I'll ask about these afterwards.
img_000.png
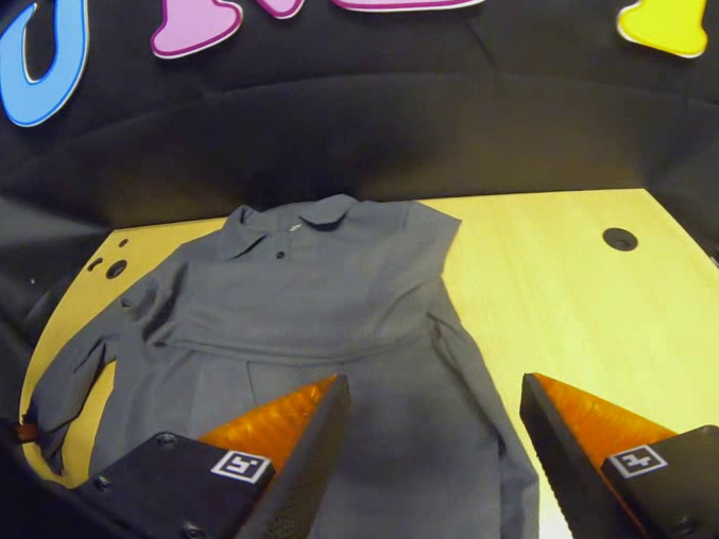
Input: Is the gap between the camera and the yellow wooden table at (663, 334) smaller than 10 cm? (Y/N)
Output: N.
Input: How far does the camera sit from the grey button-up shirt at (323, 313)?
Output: 36.8 cm.
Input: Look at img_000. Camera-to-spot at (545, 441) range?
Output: 9.5 cm.
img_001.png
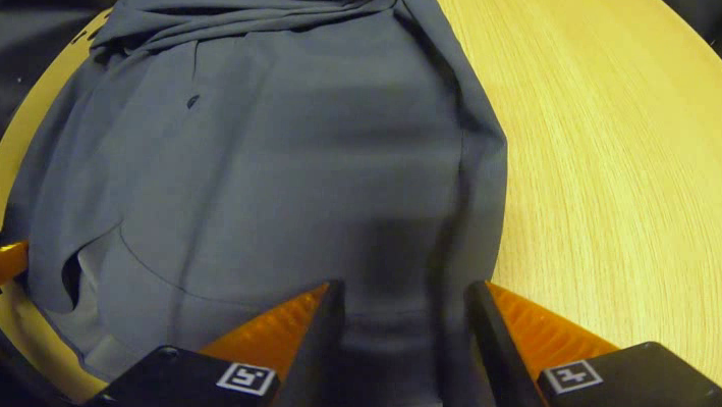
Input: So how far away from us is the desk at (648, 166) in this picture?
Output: 15.1 cm.
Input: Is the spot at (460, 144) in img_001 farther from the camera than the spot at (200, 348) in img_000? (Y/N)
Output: N.
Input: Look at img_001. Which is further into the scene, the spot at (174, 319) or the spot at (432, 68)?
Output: The spot at (432, 68).
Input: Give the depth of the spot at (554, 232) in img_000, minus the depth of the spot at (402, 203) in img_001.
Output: 23.5 cm.
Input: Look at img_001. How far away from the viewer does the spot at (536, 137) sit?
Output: 17.4 cm.
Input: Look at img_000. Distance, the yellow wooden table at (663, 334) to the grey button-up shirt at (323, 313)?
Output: 37.1 cm.
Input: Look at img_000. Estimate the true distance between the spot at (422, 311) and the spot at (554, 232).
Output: 23.4 cm.
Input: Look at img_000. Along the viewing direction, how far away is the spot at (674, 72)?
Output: 22.2 cm.
